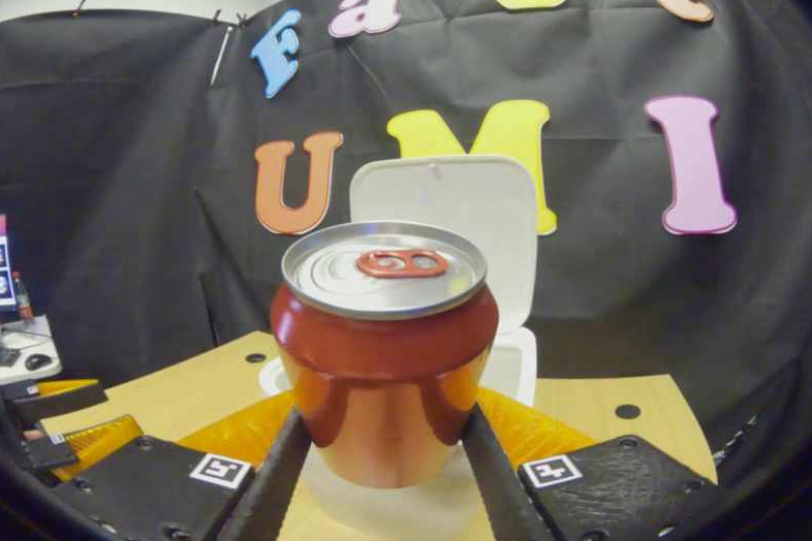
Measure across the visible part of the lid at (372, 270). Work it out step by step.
Real size: about 5.5 cm
Edges: (282, 270), (486, 270)
Size in the image = 486 - 282 = 204 px
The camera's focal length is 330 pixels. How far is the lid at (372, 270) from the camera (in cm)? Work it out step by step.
Distance from the camera = focal length * real size / size in the image = 330 * 5.5 / 204 = 8.9 cm
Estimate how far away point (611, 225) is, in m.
0.504
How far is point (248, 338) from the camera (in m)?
0.884
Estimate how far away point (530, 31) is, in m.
0.526
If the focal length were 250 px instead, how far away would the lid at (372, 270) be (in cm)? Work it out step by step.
Distance from the camera = focal length * real size / size in the image = 250 * 5.5 / 204 = 6.7 cm
